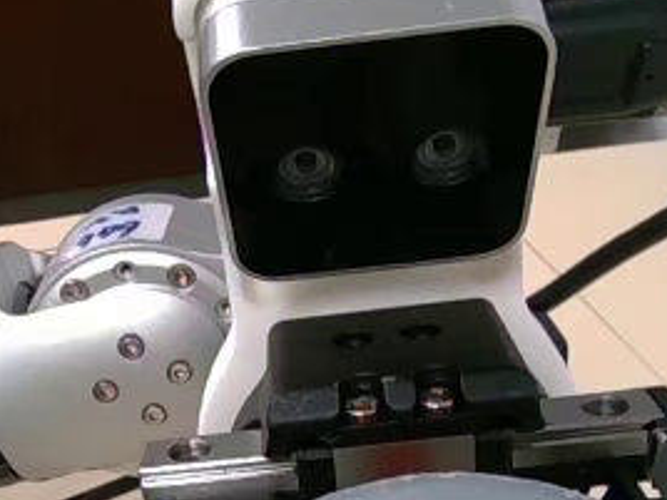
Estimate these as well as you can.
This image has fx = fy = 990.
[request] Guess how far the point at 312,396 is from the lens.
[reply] approx. 0.13m
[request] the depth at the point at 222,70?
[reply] approx. 0.12m
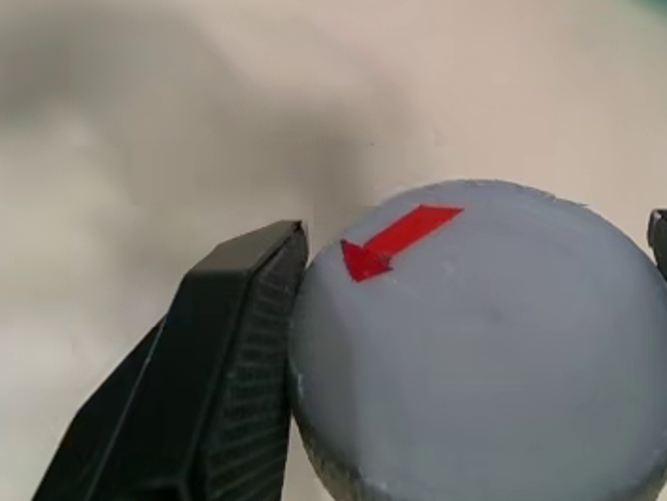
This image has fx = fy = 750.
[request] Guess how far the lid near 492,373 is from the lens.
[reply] approx. 0.08m
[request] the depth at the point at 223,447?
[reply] approx. 0.07m
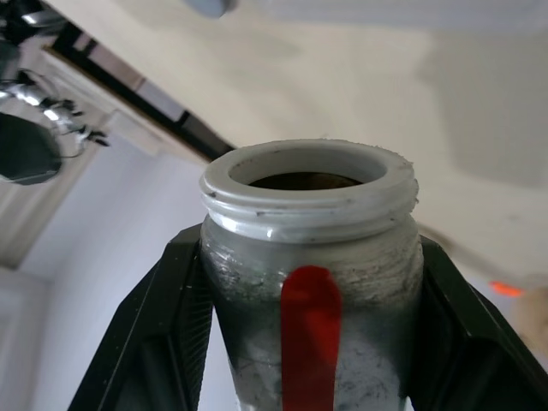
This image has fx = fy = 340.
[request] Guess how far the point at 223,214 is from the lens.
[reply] approx. 0.06m
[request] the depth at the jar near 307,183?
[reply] approx. 0.08m
